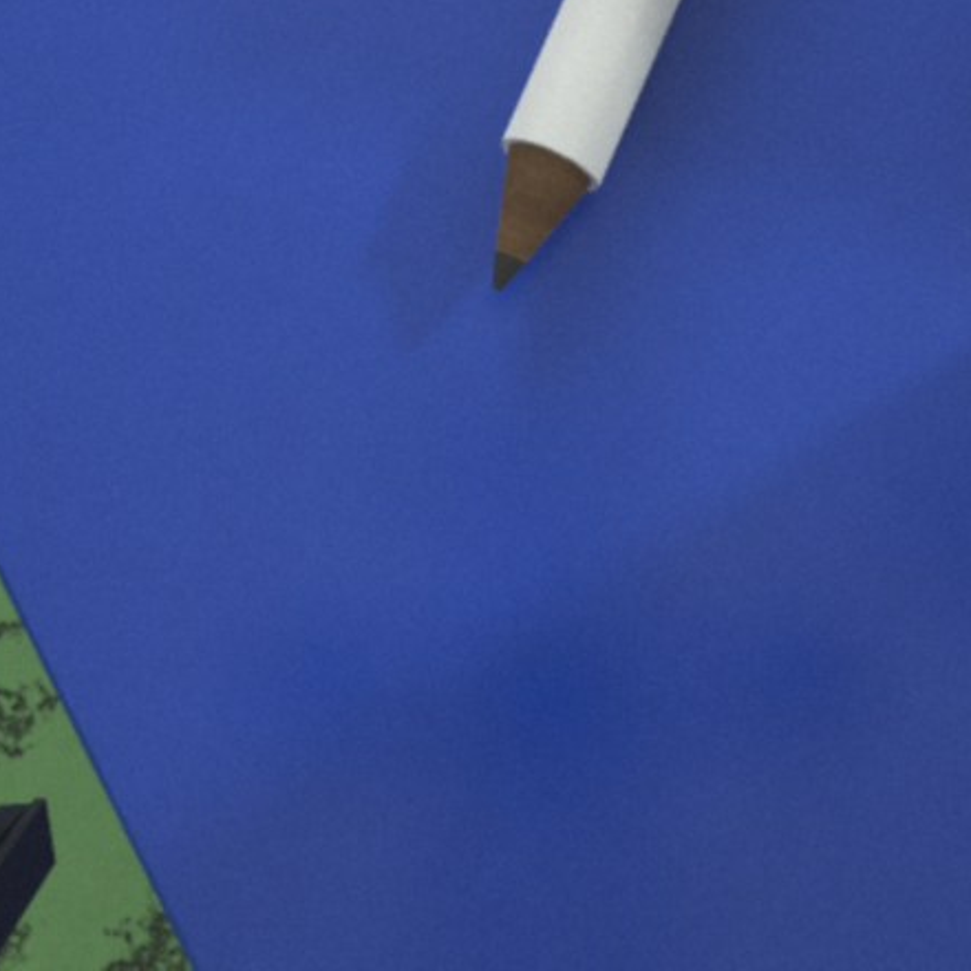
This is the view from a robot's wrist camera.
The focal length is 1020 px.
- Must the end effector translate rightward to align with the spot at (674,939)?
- yes
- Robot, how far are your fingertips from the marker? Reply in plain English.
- Distance from the fingertips to the marker: 9.6 cm.
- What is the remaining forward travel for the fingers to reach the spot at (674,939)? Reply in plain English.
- The along-axis distance from the fingertips to the spot at (674,939) works out to 3.8 cm.
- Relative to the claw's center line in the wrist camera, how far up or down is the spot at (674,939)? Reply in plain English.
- Measured in the wrist cam image, the spot at (674,939)'s vertical distance from the end effector's aim line is 4.9 cm down.
